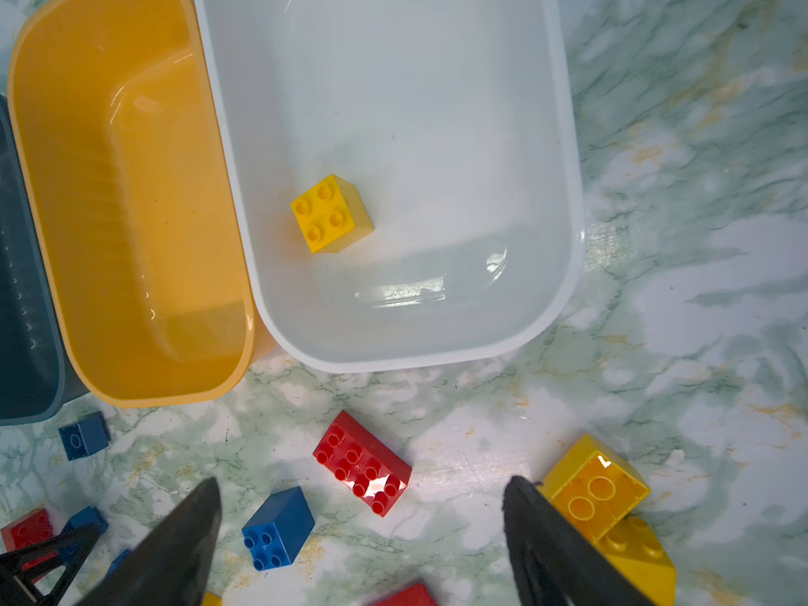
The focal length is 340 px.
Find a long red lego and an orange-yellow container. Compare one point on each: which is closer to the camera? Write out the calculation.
Long red lego: pixel (365, 465), depth ≈ 23.3 cm
Orange-yellow container: pixel (108, 84), depth ≈ 26.9 cm
Comparison: 23.3 < 26.9
Closer: long red lego
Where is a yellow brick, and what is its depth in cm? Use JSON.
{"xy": [331, 215], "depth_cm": 19.5}
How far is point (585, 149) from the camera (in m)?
0.191
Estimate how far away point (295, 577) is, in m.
0.292
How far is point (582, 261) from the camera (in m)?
0.142
